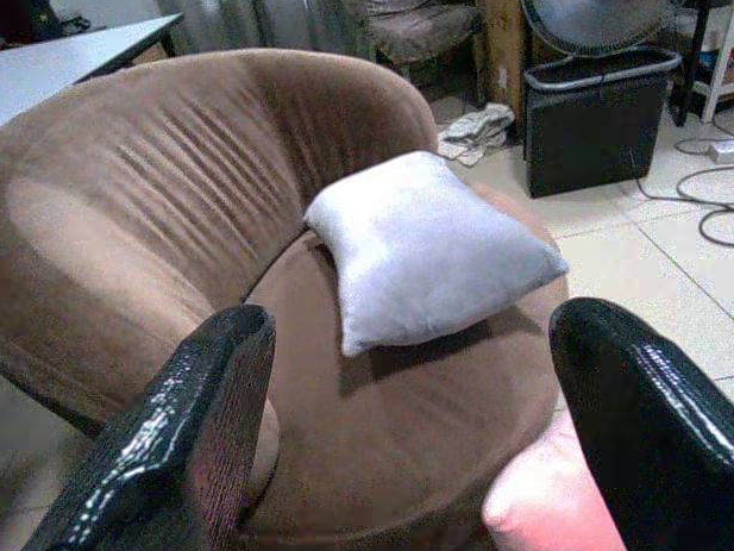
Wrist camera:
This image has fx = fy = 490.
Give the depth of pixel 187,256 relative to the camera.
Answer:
~28.7 inches
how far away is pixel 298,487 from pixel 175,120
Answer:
~23.7 inches
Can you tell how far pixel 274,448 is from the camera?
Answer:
~22.5 inches
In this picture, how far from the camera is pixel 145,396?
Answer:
~2.6 inches
